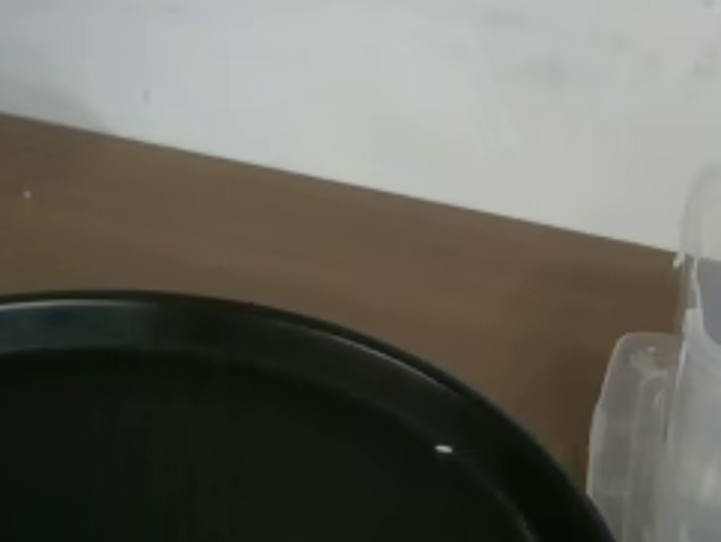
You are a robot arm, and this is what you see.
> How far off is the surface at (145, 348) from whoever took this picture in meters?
0.447 metres.
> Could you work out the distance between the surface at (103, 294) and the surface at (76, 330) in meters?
About 0.021 metres.
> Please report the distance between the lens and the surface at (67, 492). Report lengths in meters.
It's roughly 0.360 metres from the lens.
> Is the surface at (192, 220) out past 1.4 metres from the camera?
No.
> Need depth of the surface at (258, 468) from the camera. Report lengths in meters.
It's 0.378 metres away.
